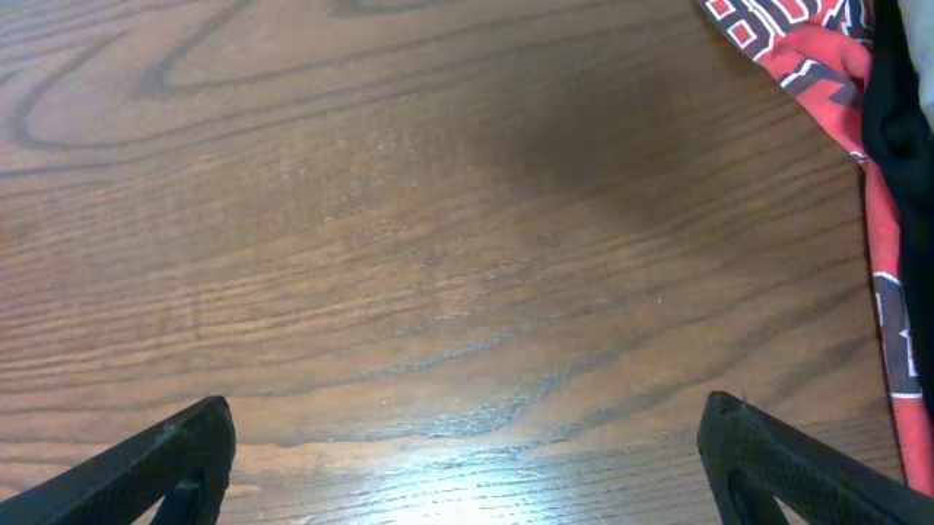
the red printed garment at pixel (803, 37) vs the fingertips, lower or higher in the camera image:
Higher
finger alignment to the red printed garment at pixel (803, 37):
Right: 14.2 centimetres / up: 7.5 centimetres
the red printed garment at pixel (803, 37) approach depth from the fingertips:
14.7 centimetres
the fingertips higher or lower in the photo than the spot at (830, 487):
Higher
